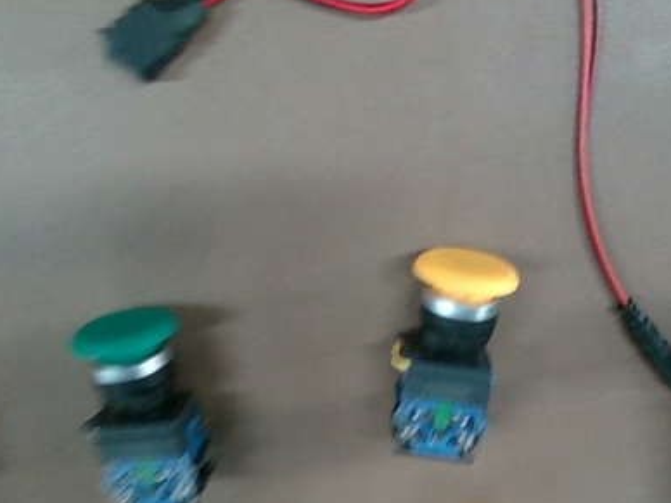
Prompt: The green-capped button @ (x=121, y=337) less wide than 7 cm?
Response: yes

